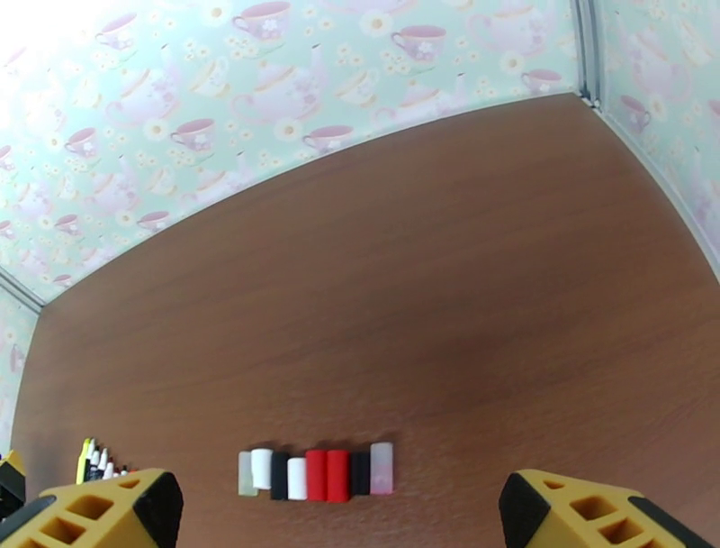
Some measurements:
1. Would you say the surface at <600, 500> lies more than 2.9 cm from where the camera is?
yes
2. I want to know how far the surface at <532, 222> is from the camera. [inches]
around 12.2 in
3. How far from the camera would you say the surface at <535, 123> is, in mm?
around 373 mm
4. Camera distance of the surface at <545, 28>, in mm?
around 344 mm
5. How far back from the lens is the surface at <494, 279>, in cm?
around 29.5 cm
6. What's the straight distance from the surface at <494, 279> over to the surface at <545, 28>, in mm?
around 376 mm
